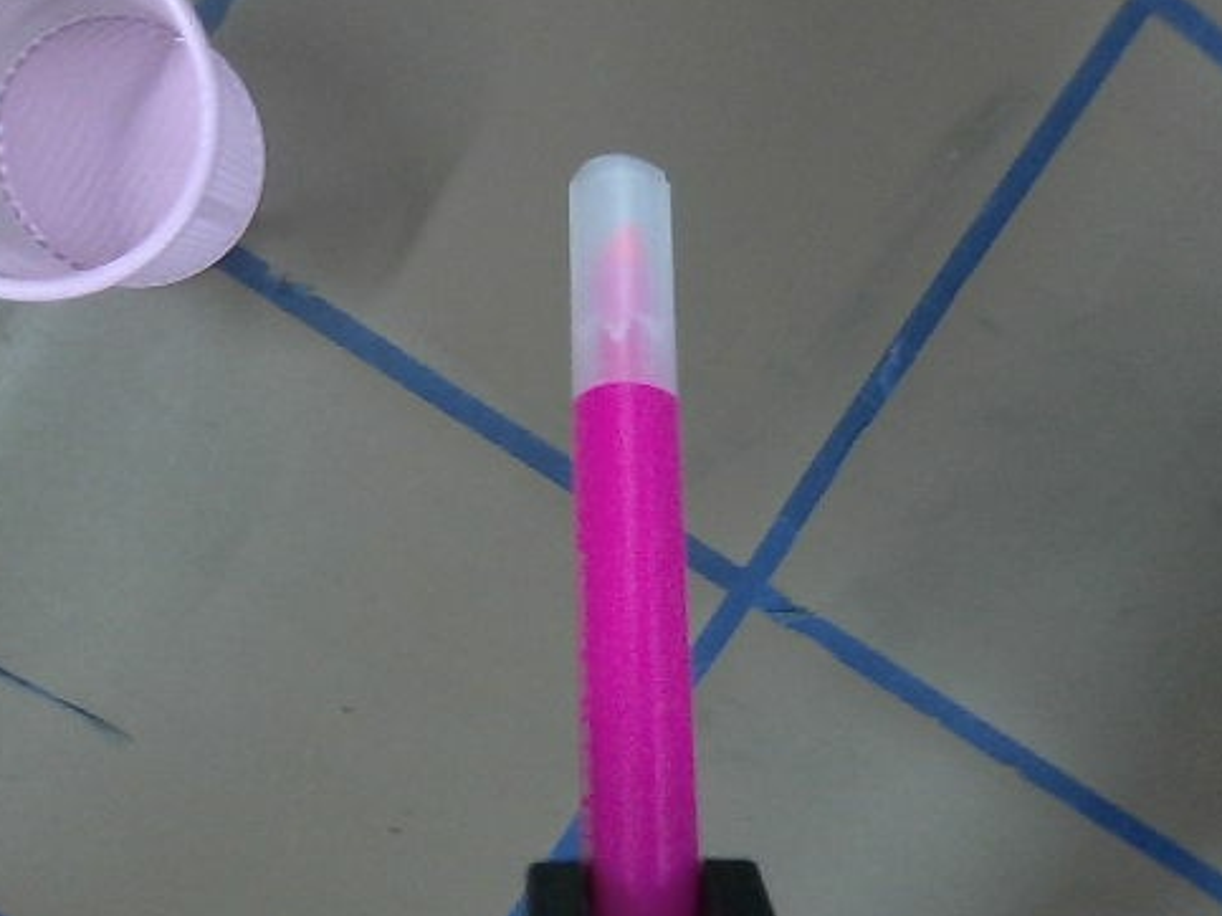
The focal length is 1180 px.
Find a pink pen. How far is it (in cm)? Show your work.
Position in the image: (626, 365)
Opposite edges: (581, 636), (688, 632)
Apparent size = sqrt((688 - 581)**2 + (636 - 632)**2) = 107 px
Physical size ~ 1.4 cm
Depth = focal length * physical size / apparent size = 1180 * 1.4 / 107 = 15.4 cm
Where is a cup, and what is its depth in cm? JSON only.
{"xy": [34, 120], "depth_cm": 35.3}
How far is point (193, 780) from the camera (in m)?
0.401
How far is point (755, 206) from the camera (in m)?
0.385
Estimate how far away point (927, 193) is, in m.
0.390
